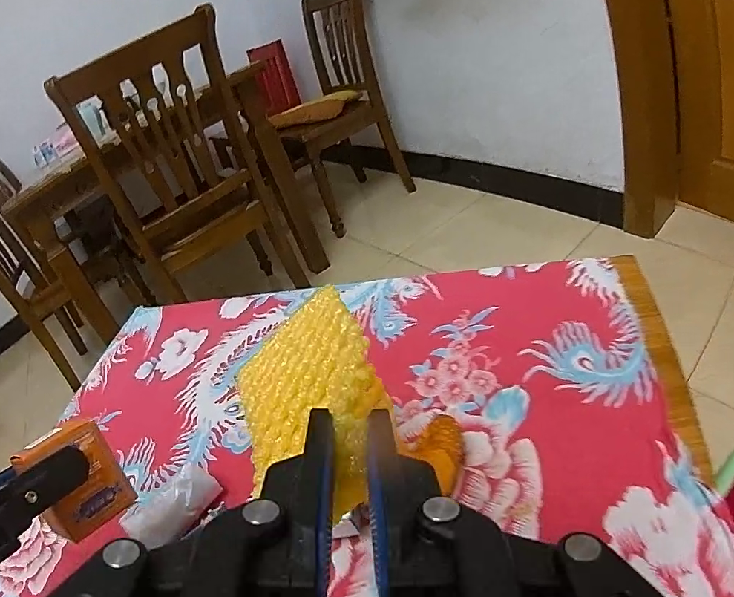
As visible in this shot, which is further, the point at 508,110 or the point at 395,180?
the point at 395,180

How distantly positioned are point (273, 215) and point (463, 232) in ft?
2.174

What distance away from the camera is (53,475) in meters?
0.151

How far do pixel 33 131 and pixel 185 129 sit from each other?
62.75 inches

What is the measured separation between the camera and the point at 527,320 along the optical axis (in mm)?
339

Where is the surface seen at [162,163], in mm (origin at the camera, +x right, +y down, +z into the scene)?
(-495, -332, 1003)

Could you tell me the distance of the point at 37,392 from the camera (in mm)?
1568

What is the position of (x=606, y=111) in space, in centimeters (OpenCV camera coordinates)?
(69.4, -53.9, 110.6)

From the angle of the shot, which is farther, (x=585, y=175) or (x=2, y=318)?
(x=2, y=318)

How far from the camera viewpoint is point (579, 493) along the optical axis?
0.713ft

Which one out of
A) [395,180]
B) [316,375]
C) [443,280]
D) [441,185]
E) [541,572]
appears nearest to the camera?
[541,572]

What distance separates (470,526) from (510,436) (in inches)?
8.16

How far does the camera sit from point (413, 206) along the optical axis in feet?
5.859

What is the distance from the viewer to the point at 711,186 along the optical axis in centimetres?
112.7

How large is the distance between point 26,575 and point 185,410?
8.53 inches

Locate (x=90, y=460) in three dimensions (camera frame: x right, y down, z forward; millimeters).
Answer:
(-130, 76, 177)

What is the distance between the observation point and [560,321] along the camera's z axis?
0.327 meters

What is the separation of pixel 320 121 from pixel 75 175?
3.041 ft

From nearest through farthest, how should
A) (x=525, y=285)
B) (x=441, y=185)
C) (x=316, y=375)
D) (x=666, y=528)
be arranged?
1. (x=316, y=375)
2. (x=666, y=528)
3. (x=525, y=285)
4. (x=441, y=185)

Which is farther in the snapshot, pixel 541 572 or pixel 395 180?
pixel 395 180

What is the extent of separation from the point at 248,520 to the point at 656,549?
0.712 feet

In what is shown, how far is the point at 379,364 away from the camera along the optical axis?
0.347 metres

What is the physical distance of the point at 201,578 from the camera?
5.9 centimetres
